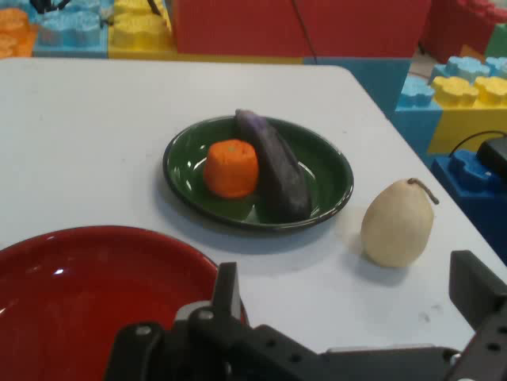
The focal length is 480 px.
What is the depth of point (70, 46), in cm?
105.6
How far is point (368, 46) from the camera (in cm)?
118.2
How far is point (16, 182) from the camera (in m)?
0.53
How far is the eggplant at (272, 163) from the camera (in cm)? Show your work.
Actual span: about 4.4 cm
Edge pixels: (259, 169), (294, 156)
Apparent span = sqrt((294 - 259)^2 + (169 - 156)^2) = 37 px
Depth = focal length * actual span / apparent span = 480 * 4.4 / 37 = 57.1 cm
